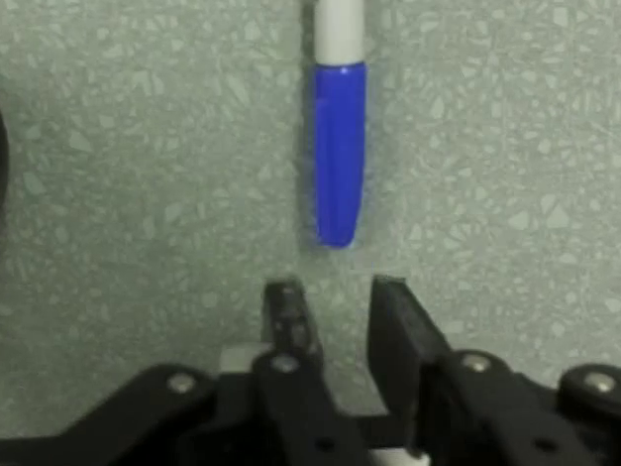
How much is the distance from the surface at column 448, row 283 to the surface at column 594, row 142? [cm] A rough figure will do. 5
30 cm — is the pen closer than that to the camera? yes
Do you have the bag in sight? no
